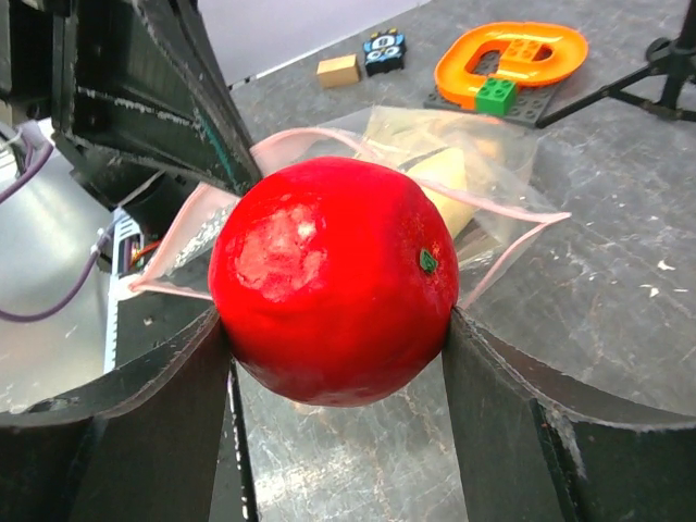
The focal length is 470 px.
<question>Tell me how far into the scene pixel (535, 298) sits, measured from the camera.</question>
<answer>369 mm</answer>
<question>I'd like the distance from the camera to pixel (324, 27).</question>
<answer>728 mm</answer>
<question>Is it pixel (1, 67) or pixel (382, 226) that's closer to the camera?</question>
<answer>Pixel (382, 226)</answer>
